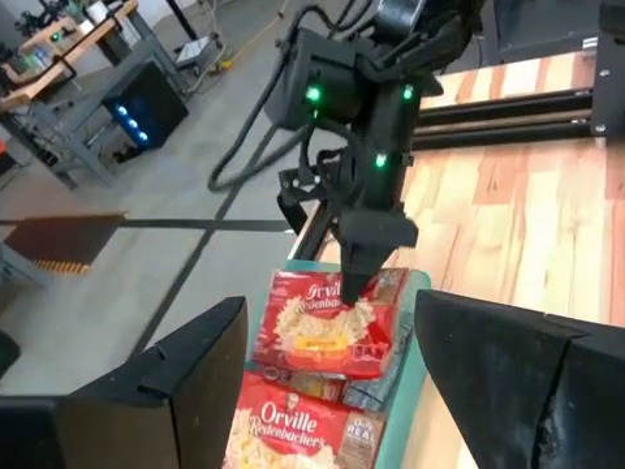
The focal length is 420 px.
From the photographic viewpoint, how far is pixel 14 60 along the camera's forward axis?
213.7 cm

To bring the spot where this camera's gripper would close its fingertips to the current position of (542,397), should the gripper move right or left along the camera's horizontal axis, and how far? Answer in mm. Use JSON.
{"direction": "right", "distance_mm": 29}

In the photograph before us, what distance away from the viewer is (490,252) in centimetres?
47.8

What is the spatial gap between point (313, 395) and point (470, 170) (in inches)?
14.50

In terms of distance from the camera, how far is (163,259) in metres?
2.067

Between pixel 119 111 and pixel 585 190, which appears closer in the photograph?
pixel 585 190

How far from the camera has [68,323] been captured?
2.014 metres

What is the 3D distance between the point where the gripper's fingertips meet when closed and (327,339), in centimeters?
30.1

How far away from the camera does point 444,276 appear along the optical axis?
0.481 metres

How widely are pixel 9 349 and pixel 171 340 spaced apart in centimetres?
251.4

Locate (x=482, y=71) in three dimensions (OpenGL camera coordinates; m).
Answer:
(0.271, 0.262, -0.691)

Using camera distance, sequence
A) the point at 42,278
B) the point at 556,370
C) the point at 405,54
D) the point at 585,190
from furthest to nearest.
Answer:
the point at 42,278
the point at 585,190
the point at 405,54
the point at 556,370

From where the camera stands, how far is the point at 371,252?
35.4 centimetres

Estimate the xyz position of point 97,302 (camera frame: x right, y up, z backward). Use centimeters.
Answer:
(-108.1, -34.3, -204.2)

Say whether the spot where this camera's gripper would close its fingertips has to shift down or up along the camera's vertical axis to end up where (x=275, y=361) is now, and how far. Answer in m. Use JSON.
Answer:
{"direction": "down", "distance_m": 0.104}

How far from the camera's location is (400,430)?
34.3 centimetres

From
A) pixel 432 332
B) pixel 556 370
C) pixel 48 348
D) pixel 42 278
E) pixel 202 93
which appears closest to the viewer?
pixel 556 370

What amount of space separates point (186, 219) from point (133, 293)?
1.562 ft

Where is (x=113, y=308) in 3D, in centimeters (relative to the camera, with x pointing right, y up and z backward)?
(-94.8, -35.1, -194.8)

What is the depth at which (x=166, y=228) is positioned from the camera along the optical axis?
2272mm

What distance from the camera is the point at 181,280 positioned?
6.176 feet

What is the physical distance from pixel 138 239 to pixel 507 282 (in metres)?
2.220

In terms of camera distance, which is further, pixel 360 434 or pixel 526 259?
pixel 526 259

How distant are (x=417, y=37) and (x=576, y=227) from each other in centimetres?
27.2

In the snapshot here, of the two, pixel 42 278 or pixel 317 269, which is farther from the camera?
pixel 42 278

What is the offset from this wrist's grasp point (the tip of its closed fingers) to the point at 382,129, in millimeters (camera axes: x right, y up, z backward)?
(52, 104, -233)

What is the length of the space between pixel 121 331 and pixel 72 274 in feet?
2.671
